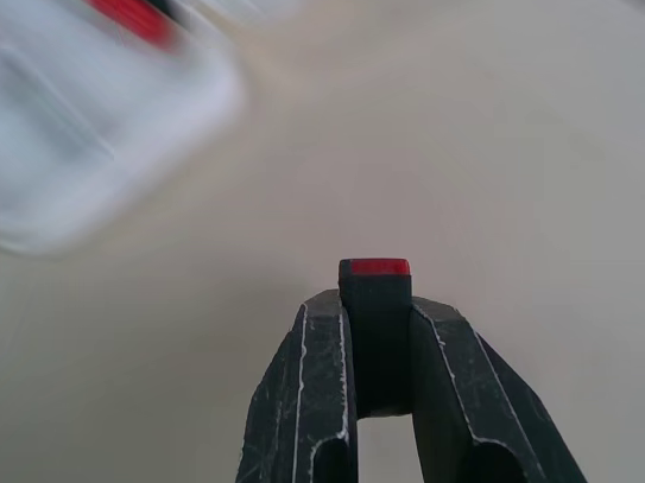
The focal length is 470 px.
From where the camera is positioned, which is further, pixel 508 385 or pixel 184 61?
pixel 184 61

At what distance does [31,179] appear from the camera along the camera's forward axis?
0.137 metres

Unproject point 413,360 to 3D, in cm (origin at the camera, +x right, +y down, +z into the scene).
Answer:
(1.7, 2.1, 8.3)

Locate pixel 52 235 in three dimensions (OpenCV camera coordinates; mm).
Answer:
(-74, -2, 130)

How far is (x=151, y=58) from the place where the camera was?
5.93 inches

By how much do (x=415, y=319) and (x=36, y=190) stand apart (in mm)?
115

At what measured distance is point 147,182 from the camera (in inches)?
5.32

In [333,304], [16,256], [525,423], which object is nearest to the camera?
[525,423]

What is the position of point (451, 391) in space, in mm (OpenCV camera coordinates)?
(18, 21, 63)

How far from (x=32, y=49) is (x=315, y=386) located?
0.154 m

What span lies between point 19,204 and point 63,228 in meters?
0.016

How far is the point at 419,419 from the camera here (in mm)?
78

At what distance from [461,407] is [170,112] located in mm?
120

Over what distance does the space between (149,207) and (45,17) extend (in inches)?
3.25

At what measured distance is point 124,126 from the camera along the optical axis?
0.142 metres

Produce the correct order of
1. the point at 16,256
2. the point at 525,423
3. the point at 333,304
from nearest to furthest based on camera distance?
the point at 525,423, the point at 333,304, the point at 16,256

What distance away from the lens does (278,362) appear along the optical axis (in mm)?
72

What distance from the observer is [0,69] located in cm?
15.3

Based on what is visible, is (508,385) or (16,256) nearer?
(508,385)

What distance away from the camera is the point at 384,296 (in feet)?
0.287

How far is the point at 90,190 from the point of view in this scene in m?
0.135

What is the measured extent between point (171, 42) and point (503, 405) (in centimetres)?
14.4

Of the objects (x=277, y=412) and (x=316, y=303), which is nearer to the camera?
(x=277, y=412)
